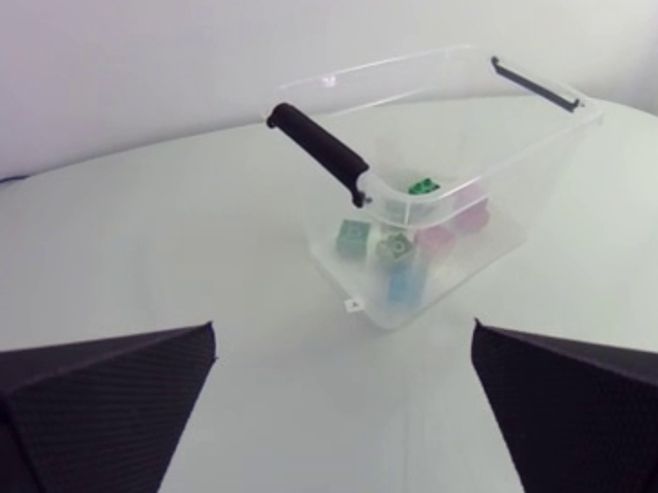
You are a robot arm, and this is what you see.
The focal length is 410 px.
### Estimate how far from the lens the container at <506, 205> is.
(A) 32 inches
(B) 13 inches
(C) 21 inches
B

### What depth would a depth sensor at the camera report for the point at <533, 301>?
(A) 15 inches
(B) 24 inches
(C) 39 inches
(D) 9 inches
A

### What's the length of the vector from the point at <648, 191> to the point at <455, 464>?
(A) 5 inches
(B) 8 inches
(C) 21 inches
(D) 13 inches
C

